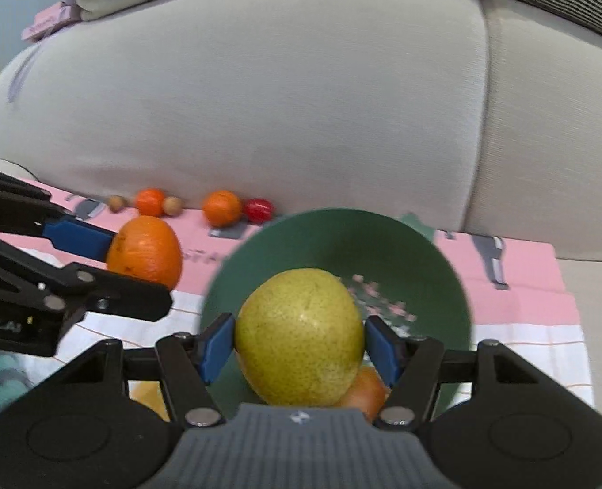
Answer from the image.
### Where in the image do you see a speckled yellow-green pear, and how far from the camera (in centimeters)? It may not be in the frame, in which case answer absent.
(x=299, y=335), 12 cm

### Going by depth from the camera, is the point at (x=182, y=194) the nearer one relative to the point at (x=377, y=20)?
no

